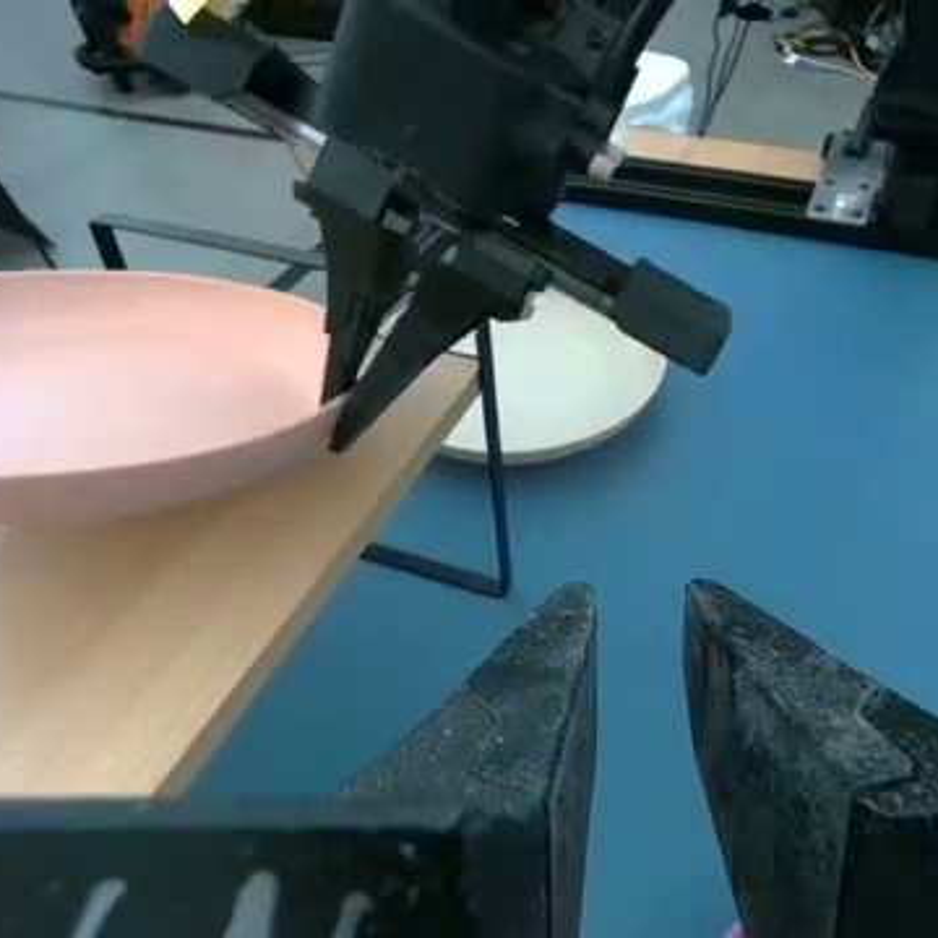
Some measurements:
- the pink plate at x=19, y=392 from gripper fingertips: 27.8 cm
